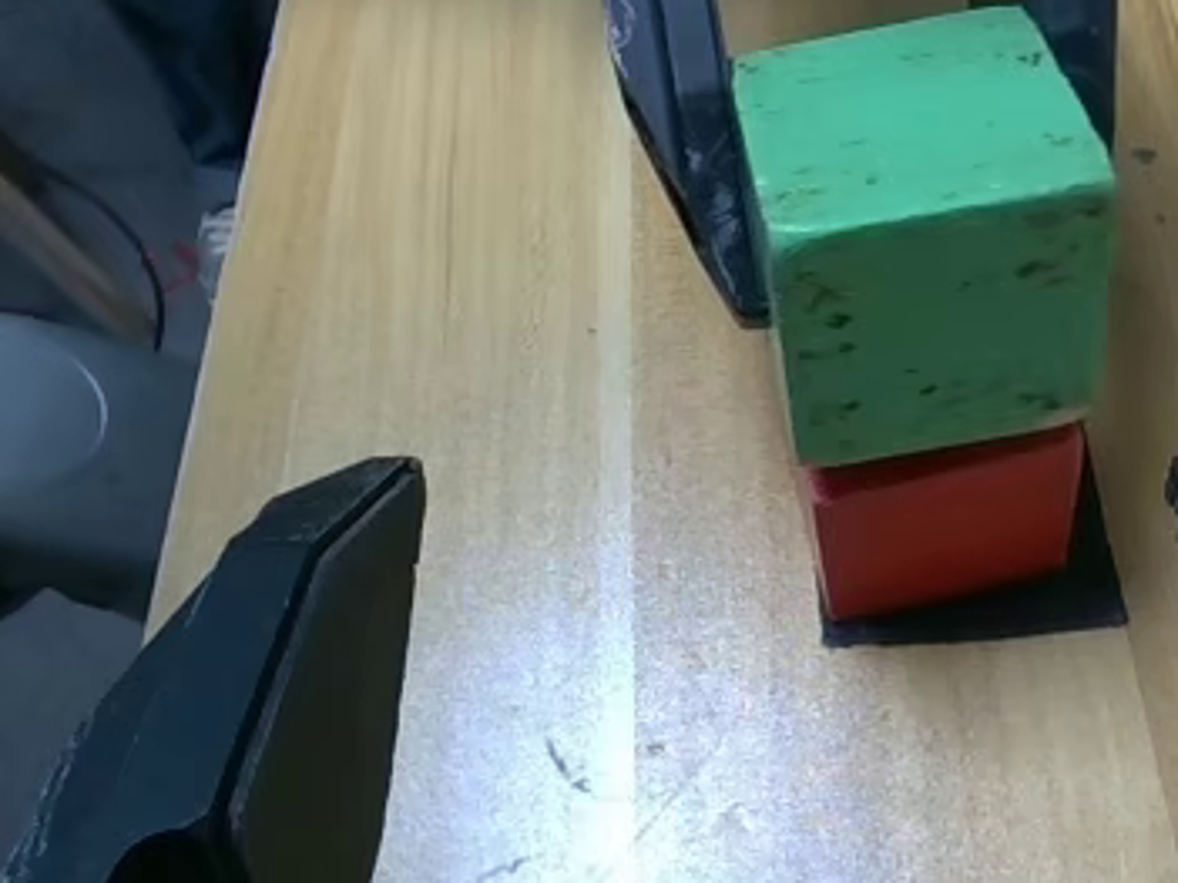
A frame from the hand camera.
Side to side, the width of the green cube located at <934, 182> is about 3.8 cm.
